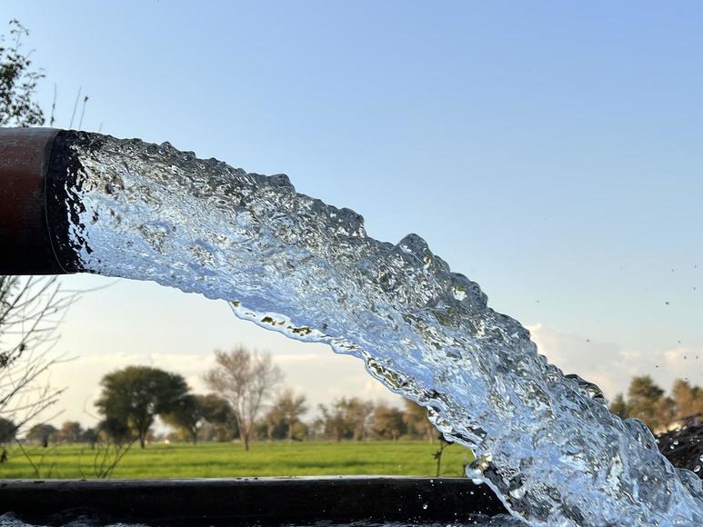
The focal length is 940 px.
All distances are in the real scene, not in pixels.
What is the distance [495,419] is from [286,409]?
27.4 metres

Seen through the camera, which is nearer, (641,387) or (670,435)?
(670,435)

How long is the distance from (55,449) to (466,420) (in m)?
9.92

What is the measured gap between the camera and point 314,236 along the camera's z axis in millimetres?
2435

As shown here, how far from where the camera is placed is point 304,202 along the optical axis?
96.1 inches

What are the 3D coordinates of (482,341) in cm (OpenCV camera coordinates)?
(35, 21, 250)

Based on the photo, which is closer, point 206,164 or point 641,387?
point 206,164

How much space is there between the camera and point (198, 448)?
2236 centimetres

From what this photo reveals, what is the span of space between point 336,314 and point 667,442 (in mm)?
3683

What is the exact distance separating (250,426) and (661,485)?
94.5 feet

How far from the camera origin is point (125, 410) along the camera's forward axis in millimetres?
34527

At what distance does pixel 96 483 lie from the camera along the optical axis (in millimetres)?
3146

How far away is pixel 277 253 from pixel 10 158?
68 centimetres

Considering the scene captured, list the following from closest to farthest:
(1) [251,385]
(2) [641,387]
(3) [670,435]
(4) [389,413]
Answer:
(3) [670,435], (2) [641,387], (4) [389,413], (1) [251,385]

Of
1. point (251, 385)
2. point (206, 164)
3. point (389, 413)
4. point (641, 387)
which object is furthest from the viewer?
point (251, 385)

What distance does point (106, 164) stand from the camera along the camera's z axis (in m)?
2.22

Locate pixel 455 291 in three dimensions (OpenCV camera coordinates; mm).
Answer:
(278, 75, 2530)

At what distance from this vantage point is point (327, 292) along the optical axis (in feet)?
8.04

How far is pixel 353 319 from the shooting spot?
2457 mm

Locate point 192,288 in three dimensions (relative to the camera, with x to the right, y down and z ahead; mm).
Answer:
(-409, 65, 2425)

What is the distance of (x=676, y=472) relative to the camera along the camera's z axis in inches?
99.4

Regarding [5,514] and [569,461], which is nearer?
[569,461]

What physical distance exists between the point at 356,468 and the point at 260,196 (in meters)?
9.53
